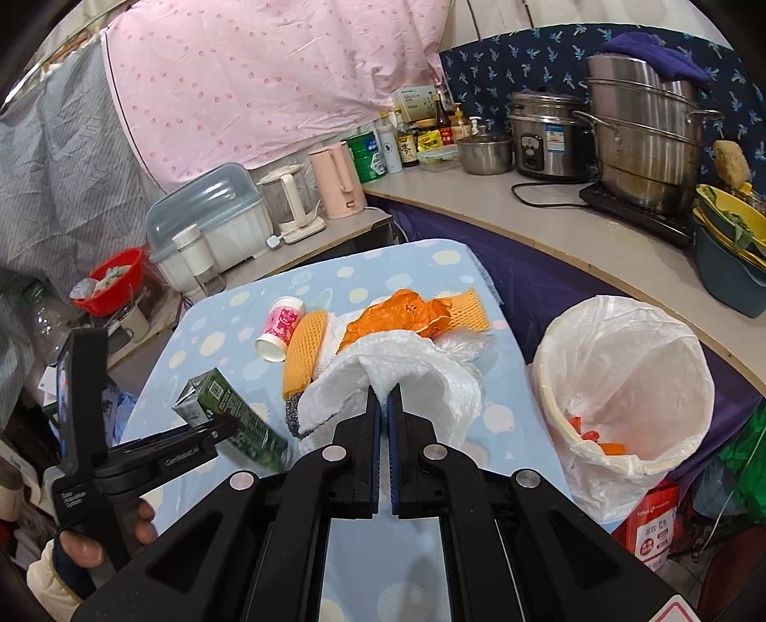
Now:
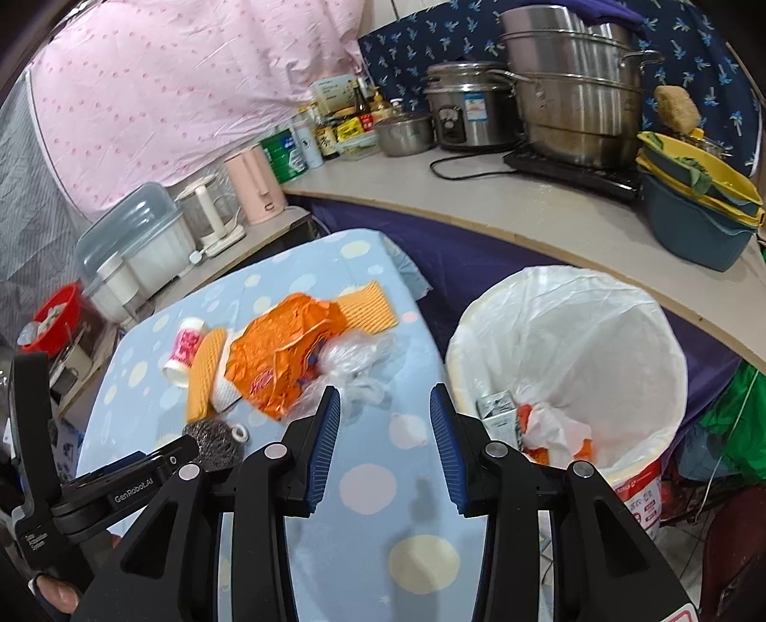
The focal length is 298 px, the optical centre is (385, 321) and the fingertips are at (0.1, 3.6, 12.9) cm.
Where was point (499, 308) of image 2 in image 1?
[575, 326]
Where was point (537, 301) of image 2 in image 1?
[603, 324]
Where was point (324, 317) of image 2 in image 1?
[443, 313]
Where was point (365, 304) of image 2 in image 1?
[464, 307]
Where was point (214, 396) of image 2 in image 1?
[317, 372]
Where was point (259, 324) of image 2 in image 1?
[373, 311]
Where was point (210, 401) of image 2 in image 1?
[312, 376]
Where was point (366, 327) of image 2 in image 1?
[467, 327]
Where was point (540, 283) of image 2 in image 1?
[608, 310]
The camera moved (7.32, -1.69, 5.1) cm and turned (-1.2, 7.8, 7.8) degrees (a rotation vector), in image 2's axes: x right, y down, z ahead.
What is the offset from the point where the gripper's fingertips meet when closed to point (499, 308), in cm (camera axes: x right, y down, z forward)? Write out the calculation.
Match in image 1: (575, 326)
Lens distortion: too large to triangulate
Estimated depth ≈ 30.9 cm
Right of the camera ≈ 12.5 cm
Down from the camera ≈ -1.5 cm
From the fingertips = (right, down, depth) − fingertips = (12.5, -1.5, 30.9) − (0.1, 3.6, 12.9) = (12.4, -5.1, 18.0) cm
Between the fingers? no
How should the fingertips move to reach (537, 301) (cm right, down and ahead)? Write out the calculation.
Match in image 1: (603, 324)
Lens distortion: too large to triangulate
Estimated depth ≈ 31.9 cm
Right of the camera ≈ 18.1 cm
Down from the camera ≈ -2.4 cm
From the fingertips = (right, down, depth) − fingertips = (18.1, -2.4, 31.9) − (0.1, 3.6, 12.9) = (18.0, -6.0, 19.0) cm
Between the fingers? no
